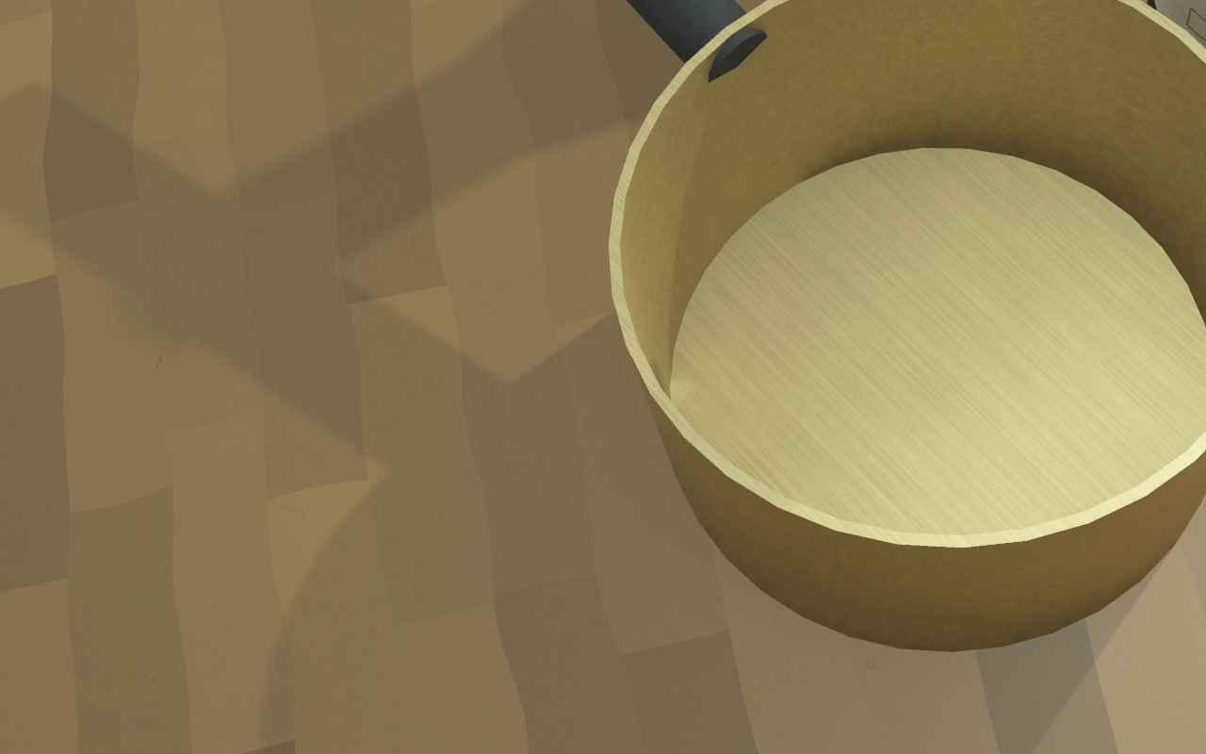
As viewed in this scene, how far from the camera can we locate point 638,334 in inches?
19.28

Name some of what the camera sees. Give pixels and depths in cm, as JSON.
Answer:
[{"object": "pot", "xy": [924, 303], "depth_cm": 55.6}]

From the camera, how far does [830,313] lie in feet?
1.836

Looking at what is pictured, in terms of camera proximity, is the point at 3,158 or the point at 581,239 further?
the point at 3,158

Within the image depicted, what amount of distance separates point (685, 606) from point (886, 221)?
136mm

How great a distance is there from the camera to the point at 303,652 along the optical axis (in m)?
0.543

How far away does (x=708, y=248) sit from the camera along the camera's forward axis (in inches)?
22.28

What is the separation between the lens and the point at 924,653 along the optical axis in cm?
51.6

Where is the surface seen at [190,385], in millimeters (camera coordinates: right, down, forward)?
(-131, 3, 587)

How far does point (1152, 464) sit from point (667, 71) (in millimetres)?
203

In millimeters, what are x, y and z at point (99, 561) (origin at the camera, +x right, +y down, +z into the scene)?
(-155, 57, 566)

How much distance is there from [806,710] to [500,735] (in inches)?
3.42

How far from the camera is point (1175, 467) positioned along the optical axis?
1.408ft

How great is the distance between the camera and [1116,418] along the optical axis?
53.2cm

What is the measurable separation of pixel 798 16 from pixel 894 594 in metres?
0.161

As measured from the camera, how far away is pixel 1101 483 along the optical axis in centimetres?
52.5

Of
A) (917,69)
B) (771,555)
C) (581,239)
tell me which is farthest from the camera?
(581,239)
